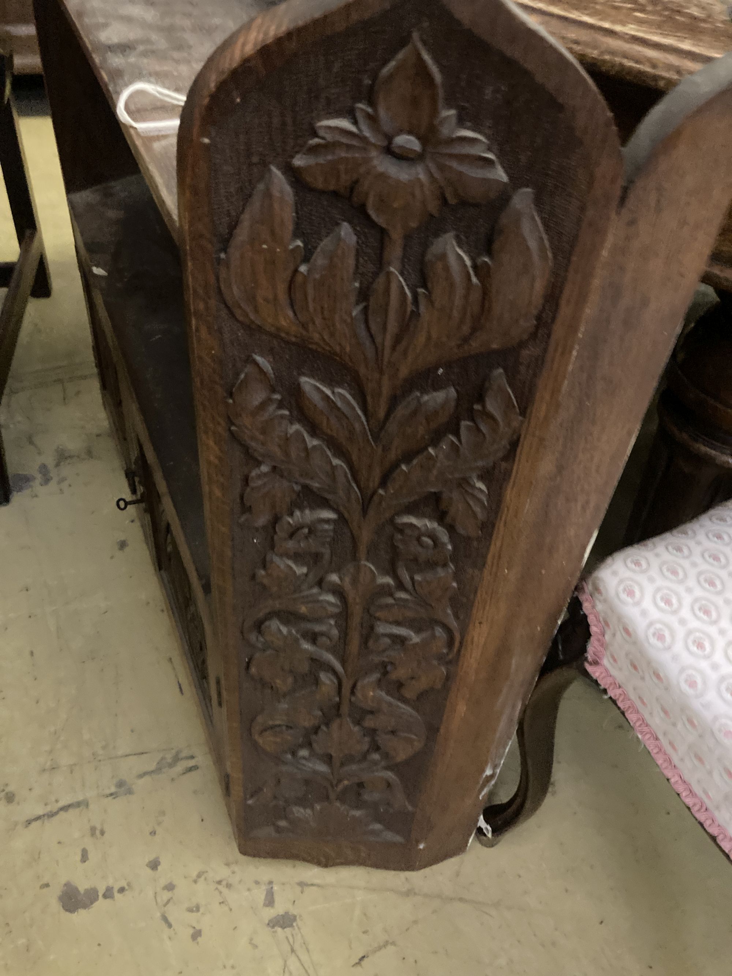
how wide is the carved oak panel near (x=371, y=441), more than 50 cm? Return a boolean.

false

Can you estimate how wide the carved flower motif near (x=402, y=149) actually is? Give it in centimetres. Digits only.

13

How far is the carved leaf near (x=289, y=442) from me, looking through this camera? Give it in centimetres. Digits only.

80

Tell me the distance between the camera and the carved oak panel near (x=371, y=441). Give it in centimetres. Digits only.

80

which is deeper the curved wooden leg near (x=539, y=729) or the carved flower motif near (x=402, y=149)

curved wooden leg

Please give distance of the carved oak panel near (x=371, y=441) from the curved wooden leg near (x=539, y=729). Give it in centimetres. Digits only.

48

